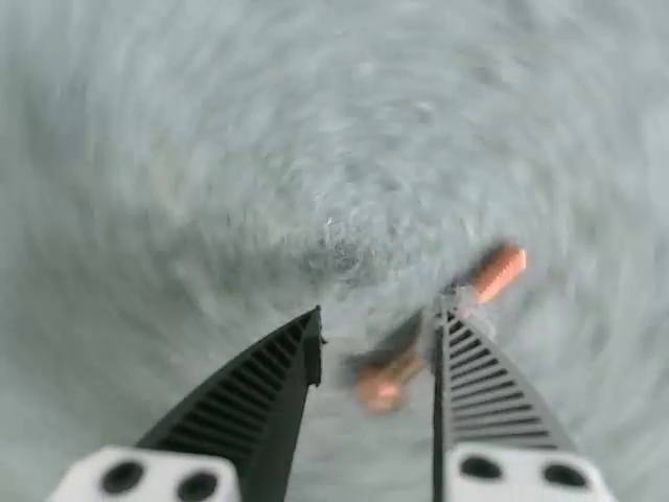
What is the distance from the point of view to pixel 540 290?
0.161 metres

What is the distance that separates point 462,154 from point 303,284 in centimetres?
7.2

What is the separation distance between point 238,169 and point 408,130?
0.061 m

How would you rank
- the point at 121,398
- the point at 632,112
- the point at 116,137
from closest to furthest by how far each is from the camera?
1. the point at 632,112
2. the point at 116,137
3. the point at 121,398

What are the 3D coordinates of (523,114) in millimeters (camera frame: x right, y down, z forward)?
(60, -43, 150)

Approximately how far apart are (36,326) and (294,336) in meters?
0.136

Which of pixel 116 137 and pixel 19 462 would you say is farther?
pixel 19 462

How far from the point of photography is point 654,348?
0.522ft

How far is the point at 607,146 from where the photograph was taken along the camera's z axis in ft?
0.484

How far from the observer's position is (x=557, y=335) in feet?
0.537

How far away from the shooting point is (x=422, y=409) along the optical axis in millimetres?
178

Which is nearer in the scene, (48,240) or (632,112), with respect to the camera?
(632,112)

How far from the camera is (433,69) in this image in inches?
5.95

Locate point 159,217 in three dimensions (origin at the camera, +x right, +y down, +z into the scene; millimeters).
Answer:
(-66, -13, 179)

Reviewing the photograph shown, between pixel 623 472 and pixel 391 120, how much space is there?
151 millimetres

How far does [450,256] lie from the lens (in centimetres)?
16.4

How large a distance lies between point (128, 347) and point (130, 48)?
0.376 feet

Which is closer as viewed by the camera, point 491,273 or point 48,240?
point 491,273

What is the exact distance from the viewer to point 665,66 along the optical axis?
140 mm

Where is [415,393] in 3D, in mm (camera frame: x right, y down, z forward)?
(31, 54, 177)

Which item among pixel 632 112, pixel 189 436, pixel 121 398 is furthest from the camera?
pixel 121 398

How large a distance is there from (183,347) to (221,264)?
0.039m

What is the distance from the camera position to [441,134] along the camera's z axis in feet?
0.510
